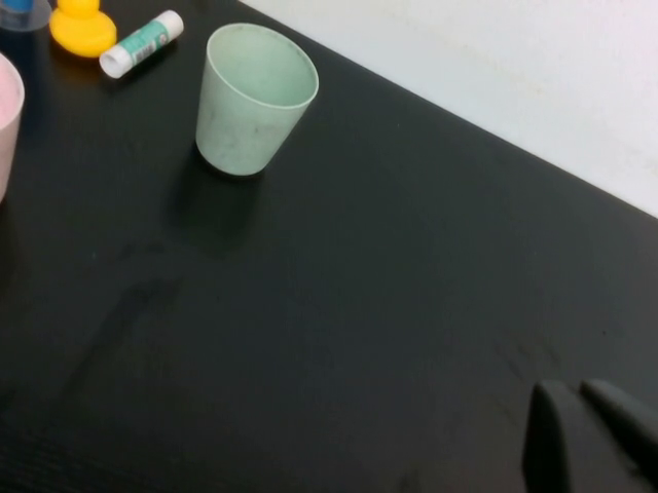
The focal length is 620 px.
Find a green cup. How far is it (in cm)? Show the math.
Location: (261, 82)
Edges: (248, 174), (267, 29)
Apparent size = √((267 − 248)² + (174 − 29)²) = 146 px
Real size ≈ 12.1 cm
Distance from the camera = focal length × real size / apparent size = 620 × 12.1 / 146 = 51.4 cm
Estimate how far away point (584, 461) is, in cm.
8.4
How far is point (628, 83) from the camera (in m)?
0.690
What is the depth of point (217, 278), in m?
0.475
